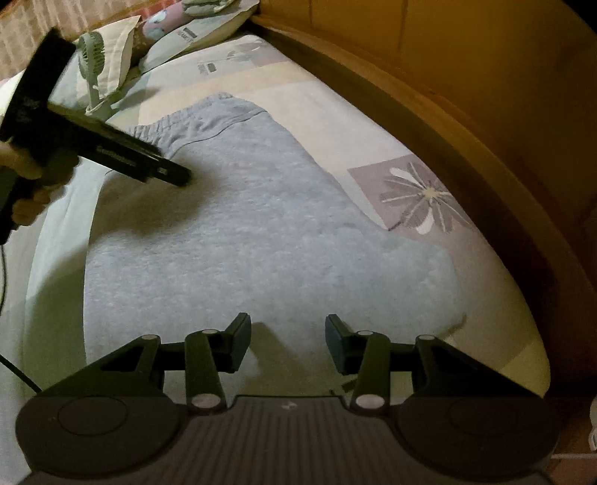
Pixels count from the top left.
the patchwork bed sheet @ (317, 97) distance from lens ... 377 mm
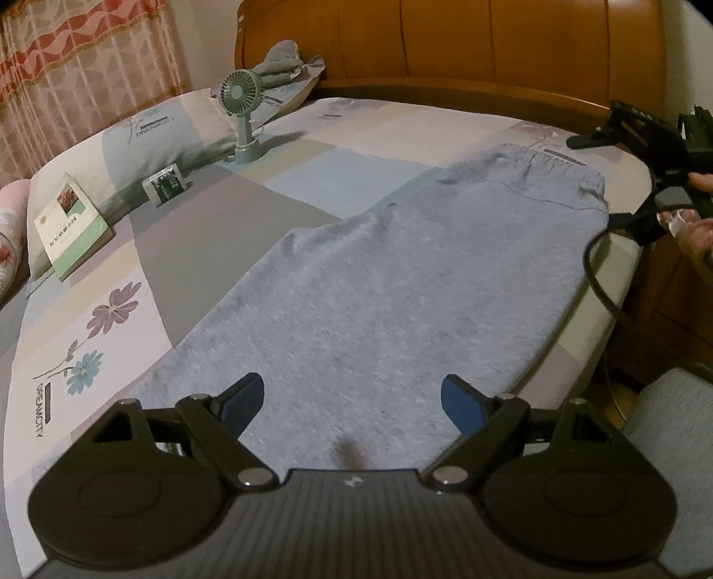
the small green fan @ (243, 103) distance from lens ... 581 mm
